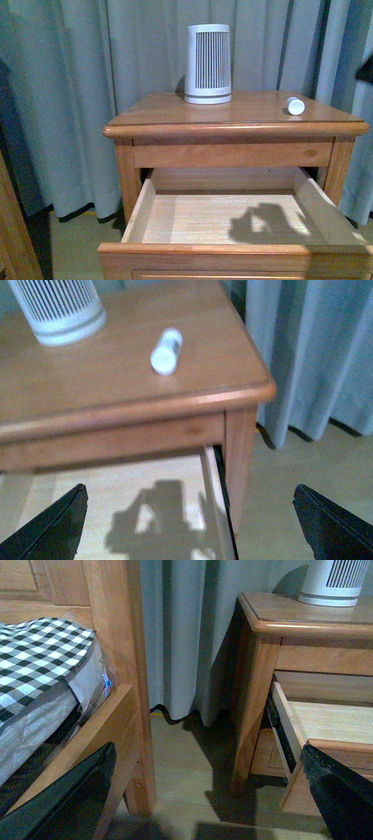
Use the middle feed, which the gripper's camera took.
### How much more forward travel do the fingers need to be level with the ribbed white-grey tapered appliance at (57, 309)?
35.1cm

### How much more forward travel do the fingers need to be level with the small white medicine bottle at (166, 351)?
22.6cm

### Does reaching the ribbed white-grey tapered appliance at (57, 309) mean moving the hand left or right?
left

